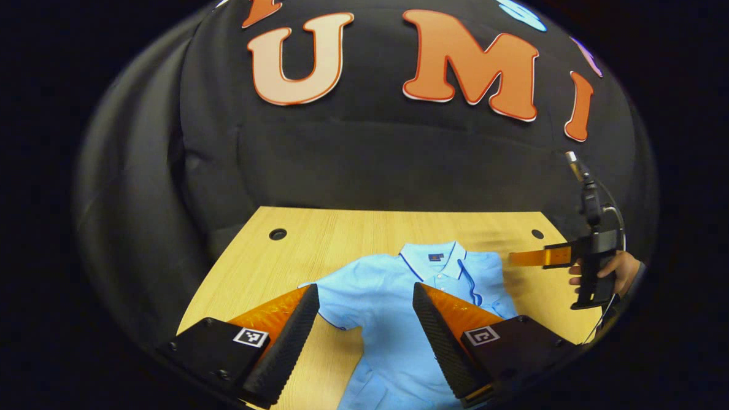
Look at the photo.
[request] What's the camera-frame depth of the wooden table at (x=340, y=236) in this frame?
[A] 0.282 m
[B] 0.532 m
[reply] [B]
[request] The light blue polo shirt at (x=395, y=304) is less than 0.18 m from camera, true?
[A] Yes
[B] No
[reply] [B]
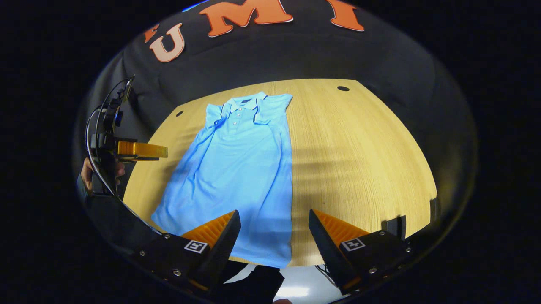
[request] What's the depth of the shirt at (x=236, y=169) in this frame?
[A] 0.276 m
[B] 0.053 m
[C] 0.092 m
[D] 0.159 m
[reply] [A]
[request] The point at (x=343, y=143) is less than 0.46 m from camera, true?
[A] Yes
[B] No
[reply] [A]
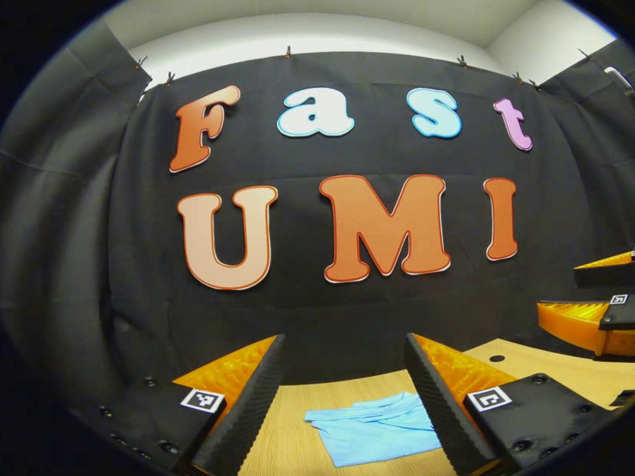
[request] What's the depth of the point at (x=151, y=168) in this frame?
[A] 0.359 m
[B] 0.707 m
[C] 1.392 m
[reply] [B]
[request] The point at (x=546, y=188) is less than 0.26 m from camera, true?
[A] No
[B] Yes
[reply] [A]
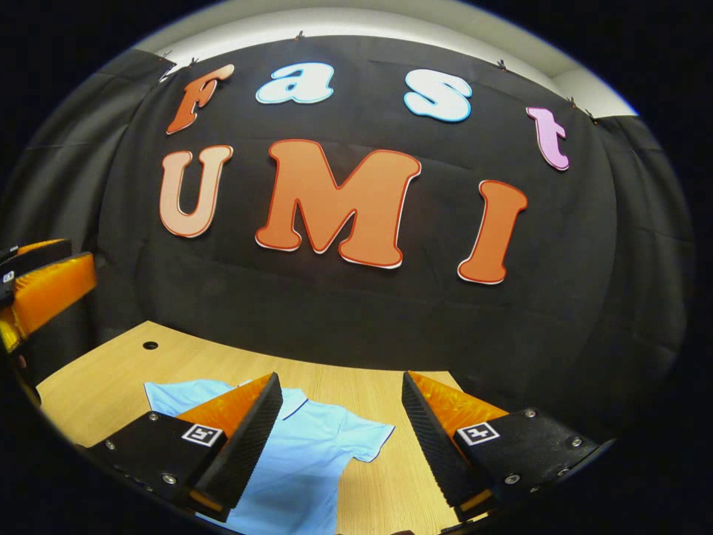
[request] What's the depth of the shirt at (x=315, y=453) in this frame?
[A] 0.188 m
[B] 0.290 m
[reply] [B]
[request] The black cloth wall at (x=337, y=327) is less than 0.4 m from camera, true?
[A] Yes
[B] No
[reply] [B]
